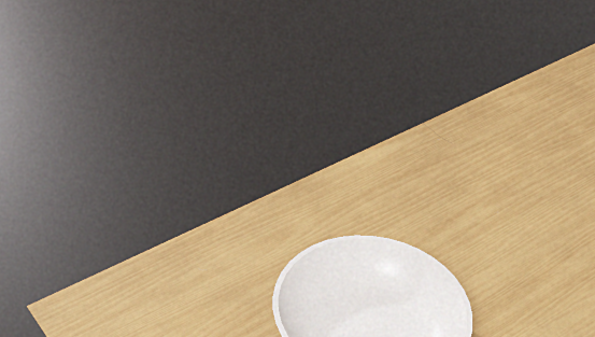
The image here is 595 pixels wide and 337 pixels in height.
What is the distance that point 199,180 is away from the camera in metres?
0.578

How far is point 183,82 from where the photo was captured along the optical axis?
0.662 meters

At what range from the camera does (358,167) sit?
1.963ft

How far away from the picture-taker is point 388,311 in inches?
19.56

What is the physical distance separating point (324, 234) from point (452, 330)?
10.9 centimetres

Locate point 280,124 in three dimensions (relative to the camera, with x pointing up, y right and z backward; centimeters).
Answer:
(3.2, -1.3, -63.0)

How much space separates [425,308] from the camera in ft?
1.630

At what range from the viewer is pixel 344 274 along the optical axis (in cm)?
51.1

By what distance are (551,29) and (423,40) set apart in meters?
0.115

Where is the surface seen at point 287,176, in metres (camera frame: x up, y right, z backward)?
(-0.005, -0.007, -0.587)

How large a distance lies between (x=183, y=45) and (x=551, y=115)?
292 millimetres

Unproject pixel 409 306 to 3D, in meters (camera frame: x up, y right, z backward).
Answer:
(-0.080, 0.065, -0.500)

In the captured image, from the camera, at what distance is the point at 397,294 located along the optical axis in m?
0.506

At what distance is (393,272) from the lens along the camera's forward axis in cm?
51.2

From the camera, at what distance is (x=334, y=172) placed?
1.944 ft

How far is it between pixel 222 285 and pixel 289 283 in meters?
0.045
